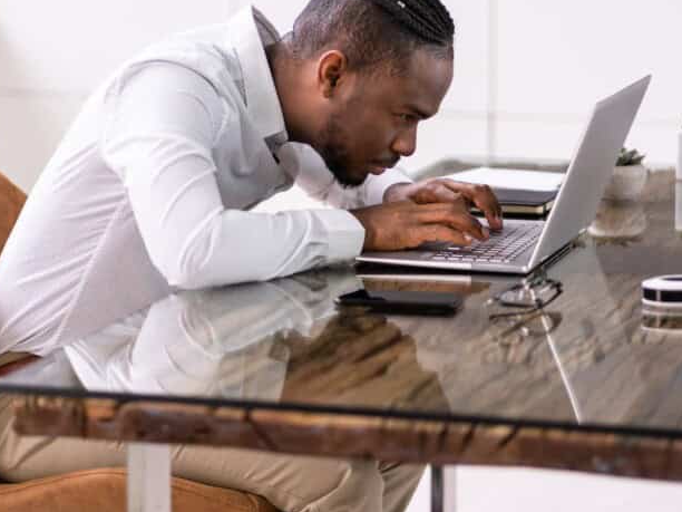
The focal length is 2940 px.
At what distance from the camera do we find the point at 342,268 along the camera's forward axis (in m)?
4.07

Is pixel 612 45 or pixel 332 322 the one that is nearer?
pixel 332 322

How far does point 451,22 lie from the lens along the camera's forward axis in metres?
4.28

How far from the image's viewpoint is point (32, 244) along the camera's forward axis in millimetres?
4293

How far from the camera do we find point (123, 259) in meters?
4.29

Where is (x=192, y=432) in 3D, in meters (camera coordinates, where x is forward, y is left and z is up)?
(3.02, 0.15, -0.18)

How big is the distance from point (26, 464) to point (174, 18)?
13.3 feet

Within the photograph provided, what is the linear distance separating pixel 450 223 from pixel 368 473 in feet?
1.62

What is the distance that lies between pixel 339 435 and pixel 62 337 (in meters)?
1.41

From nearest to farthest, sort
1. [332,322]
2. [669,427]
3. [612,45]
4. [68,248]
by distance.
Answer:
[669,427], [332,322], [68,248], [612,45]

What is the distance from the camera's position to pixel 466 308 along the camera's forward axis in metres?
3.71

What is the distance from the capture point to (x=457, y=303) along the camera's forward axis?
12.2ft

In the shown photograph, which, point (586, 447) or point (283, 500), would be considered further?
point (283, 500)

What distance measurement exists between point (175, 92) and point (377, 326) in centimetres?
64

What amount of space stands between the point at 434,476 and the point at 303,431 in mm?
1000

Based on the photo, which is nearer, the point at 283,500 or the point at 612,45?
the point at 283,500

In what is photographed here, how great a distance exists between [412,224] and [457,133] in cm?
360

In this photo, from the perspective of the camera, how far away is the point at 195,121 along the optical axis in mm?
4011

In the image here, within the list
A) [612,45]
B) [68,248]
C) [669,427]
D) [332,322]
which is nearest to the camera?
[669,427]

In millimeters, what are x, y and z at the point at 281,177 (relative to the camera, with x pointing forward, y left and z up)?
(4575, 93, 122)

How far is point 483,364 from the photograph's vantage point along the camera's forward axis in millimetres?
3257

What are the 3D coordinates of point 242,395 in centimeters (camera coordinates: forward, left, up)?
(304, 10, -14)

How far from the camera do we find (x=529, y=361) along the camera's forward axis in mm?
3279
